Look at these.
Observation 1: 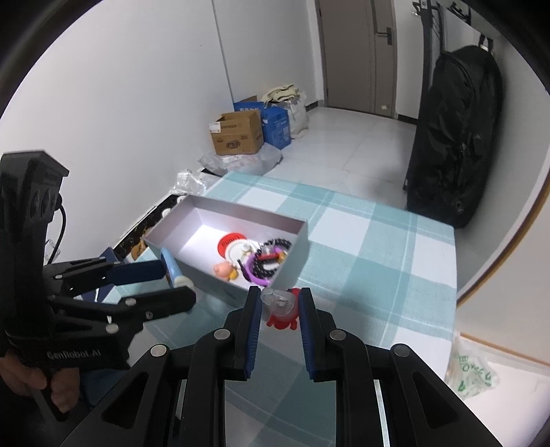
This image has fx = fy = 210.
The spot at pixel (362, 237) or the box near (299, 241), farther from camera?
spot at pixel (362, 237)
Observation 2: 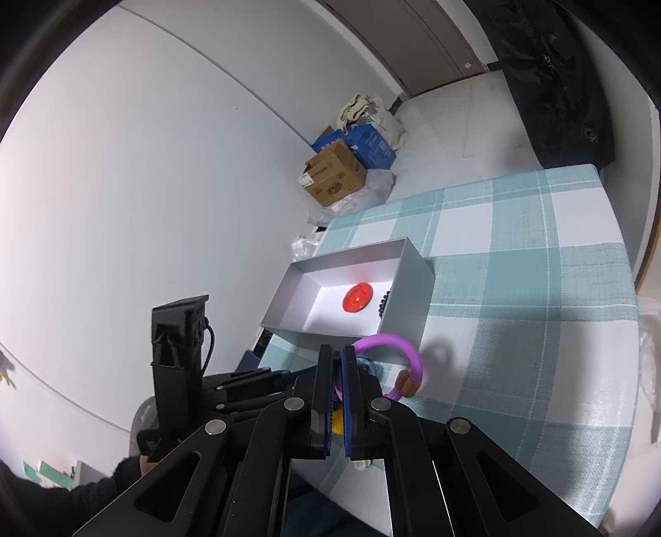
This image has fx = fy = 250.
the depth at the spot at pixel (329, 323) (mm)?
317
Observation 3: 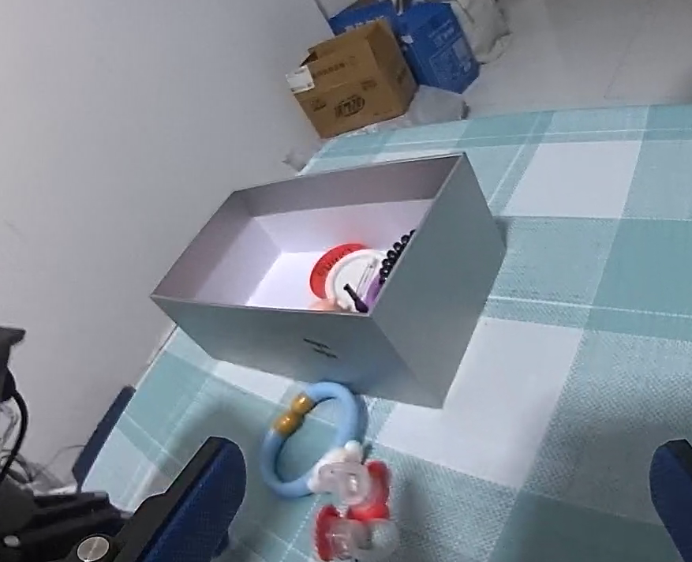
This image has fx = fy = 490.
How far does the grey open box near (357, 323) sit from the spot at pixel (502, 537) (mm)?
92
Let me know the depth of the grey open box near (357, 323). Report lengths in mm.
172
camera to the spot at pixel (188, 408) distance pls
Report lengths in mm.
295
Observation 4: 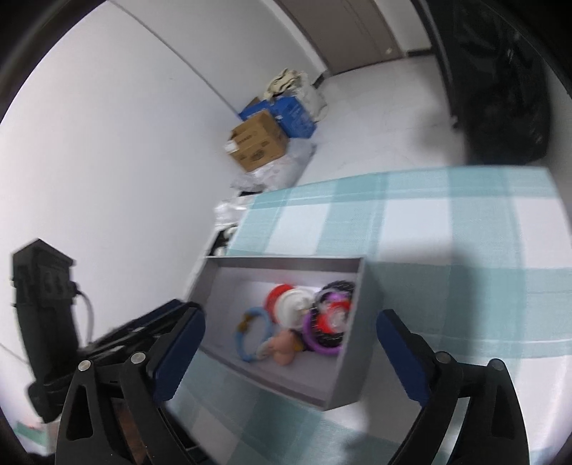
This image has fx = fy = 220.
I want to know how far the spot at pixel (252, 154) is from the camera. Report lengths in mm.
1043
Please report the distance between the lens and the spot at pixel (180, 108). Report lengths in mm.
857
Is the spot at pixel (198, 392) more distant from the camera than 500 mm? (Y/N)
N
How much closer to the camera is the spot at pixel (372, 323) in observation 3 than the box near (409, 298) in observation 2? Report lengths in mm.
40
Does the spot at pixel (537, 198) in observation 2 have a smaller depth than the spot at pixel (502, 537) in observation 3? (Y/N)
N
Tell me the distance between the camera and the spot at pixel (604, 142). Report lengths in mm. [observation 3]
263
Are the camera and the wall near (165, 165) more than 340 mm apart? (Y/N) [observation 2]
Y
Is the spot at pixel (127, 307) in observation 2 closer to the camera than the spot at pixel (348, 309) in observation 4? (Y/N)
N
